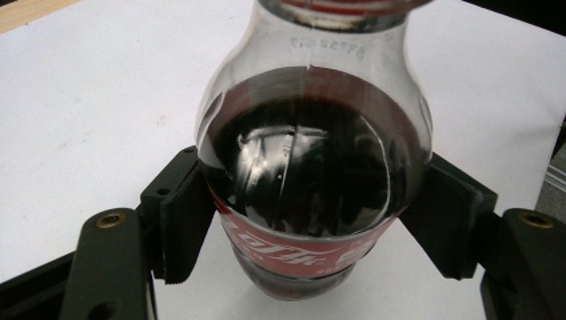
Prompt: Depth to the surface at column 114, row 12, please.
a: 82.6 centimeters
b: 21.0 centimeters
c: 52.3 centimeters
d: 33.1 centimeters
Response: d

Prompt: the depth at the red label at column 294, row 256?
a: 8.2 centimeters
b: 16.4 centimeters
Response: a

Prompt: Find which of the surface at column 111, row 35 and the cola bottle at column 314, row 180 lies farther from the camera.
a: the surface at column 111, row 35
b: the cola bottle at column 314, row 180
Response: a

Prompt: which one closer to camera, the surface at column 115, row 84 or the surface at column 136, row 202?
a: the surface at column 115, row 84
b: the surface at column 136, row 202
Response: b

